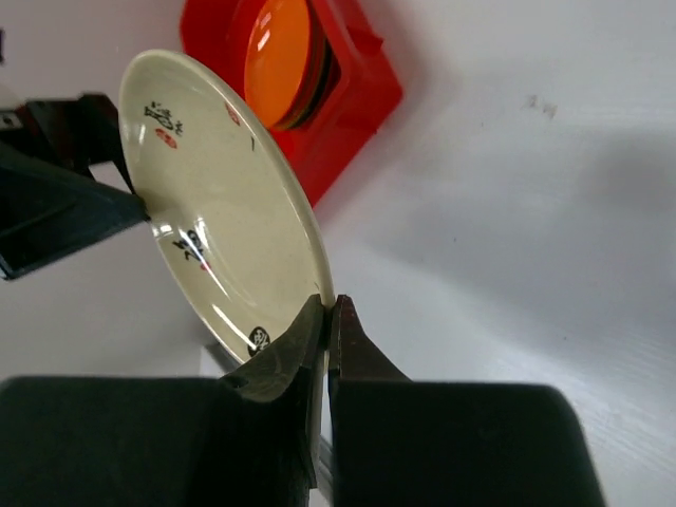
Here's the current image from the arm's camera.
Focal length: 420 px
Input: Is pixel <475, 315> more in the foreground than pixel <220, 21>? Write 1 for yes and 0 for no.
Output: 1
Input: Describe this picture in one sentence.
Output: Black gripper fingers hold a cream plate with black and red markings while another dark gripper touches its far side, with a red bin holding orange dishes behind it on a white surface.
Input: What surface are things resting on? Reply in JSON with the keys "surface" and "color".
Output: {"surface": "smooth flat tabletop", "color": "white"}
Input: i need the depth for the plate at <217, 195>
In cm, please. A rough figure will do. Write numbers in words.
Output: Twenty centimetres
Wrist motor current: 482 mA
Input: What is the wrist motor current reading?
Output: The wrist motor current is 482 mA.
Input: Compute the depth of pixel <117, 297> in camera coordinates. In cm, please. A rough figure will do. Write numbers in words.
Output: Seventy-two centimetres
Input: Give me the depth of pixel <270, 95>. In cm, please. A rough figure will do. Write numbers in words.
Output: Forty-eight centimetres
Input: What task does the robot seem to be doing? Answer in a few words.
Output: Handling a plate with two grippers
